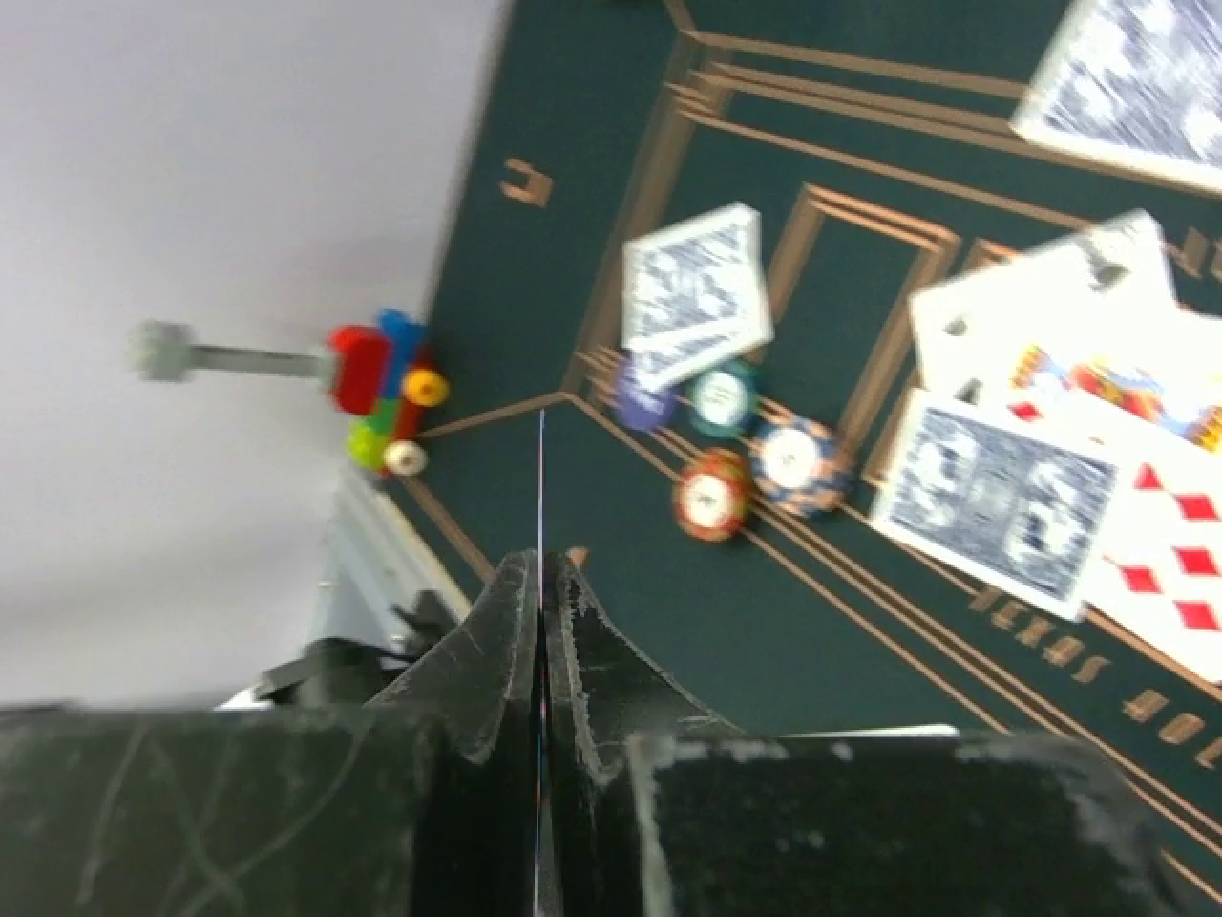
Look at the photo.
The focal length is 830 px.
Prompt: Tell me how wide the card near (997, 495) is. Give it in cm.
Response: 8.3

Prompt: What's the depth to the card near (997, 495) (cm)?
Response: 32.0

